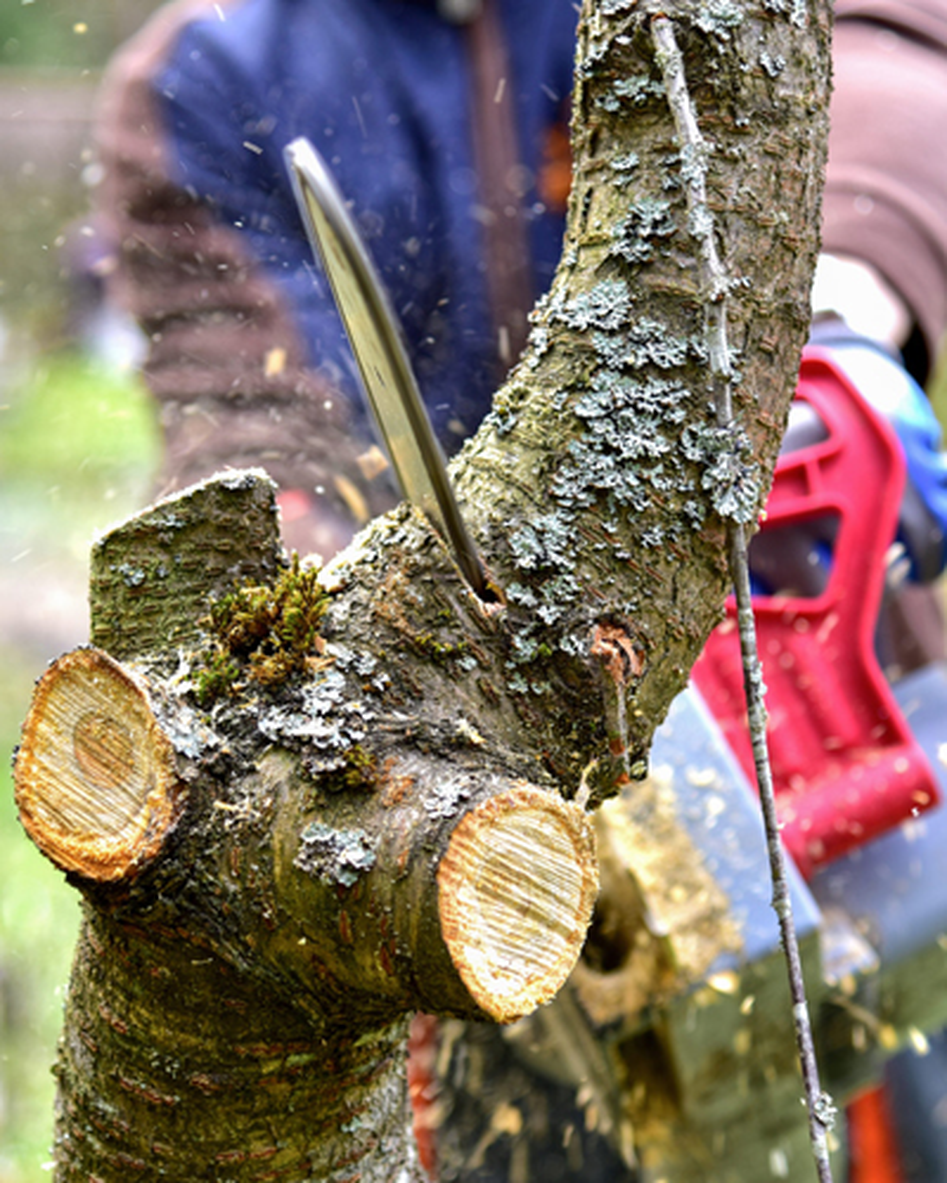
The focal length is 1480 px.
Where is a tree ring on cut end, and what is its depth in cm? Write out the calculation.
Location: (517, 897)
Edges: (500, 1020), (531, 789)
Apparent span = √((531 - 500)² + (1020 - 789)²) = 233 px
Real span ≈ 8.2 cm
Depth = focal length · real span / apparent span = 1480 · 8.2 / 233 = 52.1 cm
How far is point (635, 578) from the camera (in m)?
0.59
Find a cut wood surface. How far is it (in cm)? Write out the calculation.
Location: (95, 770)
Edges: (79, 649), (110, 878)
Apparent span = √((110 - 79)² + (878 - 649)²) = 231 px
Real span ≈ 8.6 cm
Depth = focal length · real span / apparent span = 1480 · 8.6 / 231 = 55.1 cm
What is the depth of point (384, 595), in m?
0.58
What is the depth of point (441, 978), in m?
0.51
